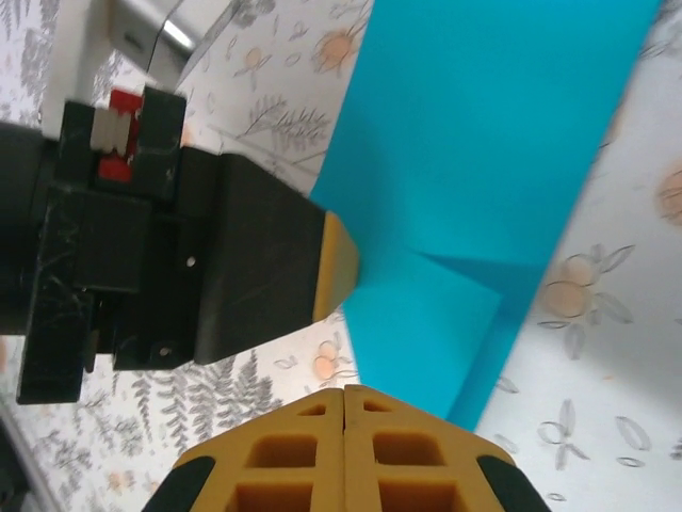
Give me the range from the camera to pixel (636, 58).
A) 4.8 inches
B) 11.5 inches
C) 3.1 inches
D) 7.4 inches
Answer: A
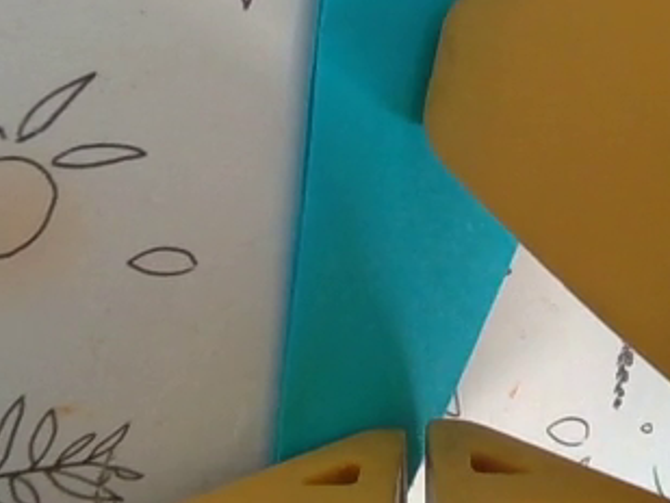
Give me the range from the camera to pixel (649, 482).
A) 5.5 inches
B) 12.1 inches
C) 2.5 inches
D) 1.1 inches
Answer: A
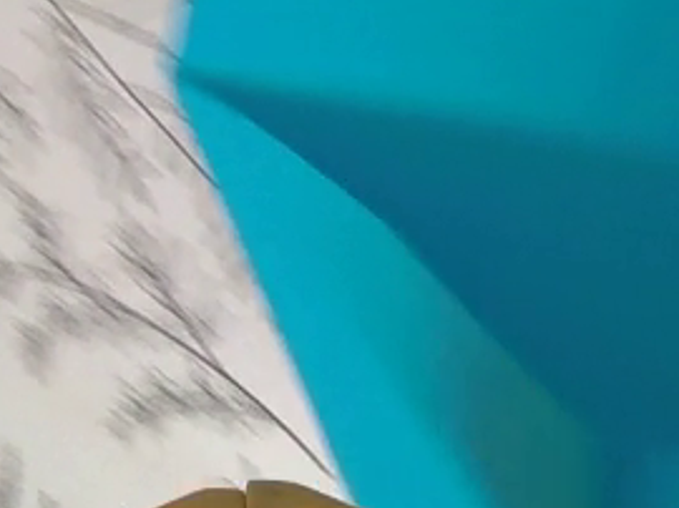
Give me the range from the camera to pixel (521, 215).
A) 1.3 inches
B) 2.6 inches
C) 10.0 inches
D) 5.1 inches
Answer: D
